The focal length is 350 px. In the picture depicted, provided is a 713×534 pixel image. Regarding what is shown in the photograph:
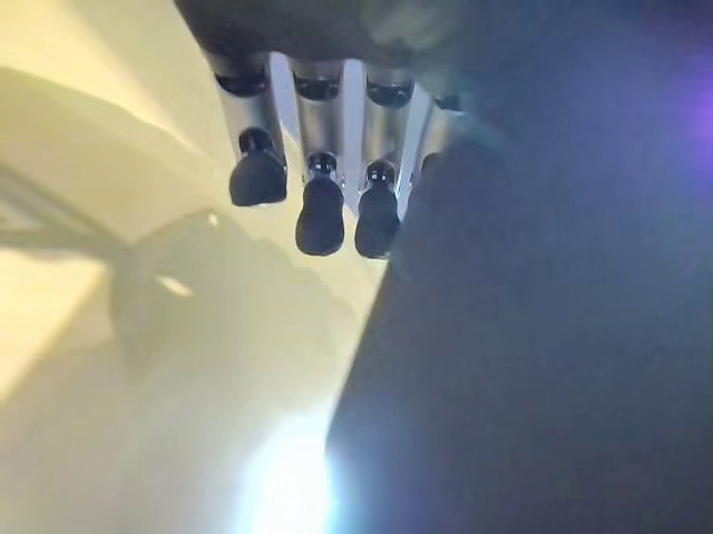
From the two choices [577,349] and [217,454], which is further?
[217,454]

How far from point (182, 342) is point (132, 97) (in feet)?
0.232

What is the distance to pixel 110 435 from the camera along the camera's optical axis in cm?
9.2

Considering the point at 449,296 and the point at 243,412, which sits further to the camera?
the point at 243,412

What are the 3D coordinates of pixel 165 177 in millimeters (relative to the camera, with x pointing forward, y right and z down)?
(101, -59, -33)

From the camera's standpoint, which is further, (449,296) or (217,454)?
(217,454)

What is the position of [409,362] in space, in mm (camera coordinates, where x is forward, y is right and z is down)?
(60, 8, 13)

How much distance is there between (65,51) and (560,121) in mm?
154

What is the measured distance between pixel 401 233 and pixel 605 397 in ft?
0.139

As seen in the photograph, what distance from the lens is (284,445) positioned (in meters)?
0.129

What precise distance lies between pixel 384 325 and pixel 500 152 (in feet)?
0.120

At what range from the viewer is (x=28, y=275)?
0.346 ft

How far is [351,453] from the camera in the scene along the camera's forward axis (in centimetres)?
6.3

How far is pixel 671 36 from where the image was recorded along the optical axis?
0.044 m

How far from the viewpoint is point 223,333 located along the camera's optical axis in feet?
0.373

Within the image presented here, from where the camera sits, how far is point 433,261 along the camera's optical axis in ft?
0.207

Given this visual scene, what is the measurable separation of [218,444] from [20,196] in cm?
9.8

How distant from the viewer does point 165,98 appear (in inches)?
4.09

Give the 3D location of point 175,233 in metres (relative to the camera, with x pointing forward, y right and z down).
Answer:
(0.101, -0.056, -0.016)

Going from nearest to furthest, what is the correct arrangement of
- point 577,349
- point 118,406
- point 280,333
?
1. point 577,349
2. point 118,406
3. point 280,333

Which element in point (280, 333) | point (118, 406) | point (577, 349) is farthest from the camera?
point (280, 333)

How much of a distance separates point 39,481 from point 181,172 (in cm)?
8.5

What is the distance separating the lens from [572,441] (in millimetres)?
46
